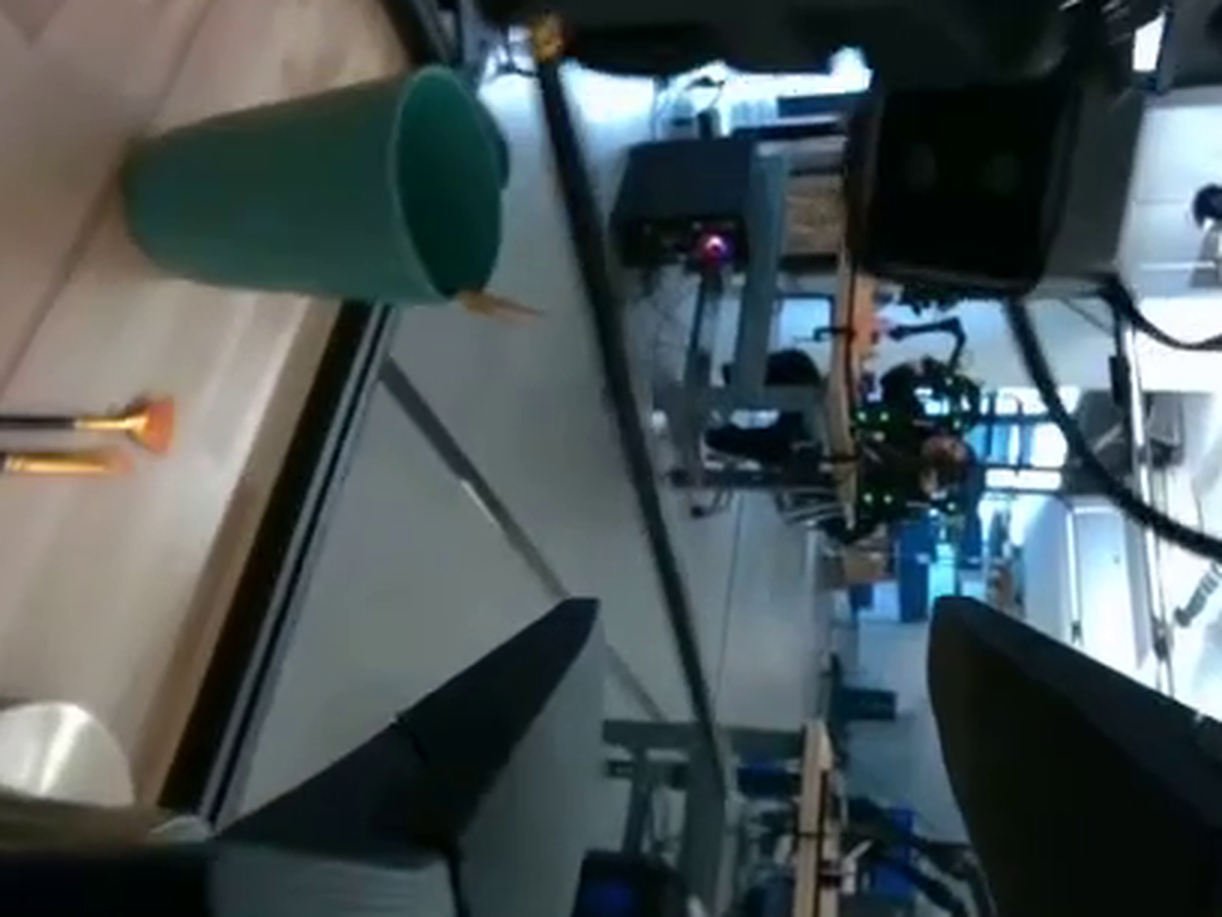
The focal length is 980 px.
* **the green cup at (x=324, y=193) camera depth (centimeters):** 33.1
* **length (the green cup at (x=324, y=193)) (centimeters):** 13.9
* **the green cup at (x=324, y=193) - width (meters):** 0.070
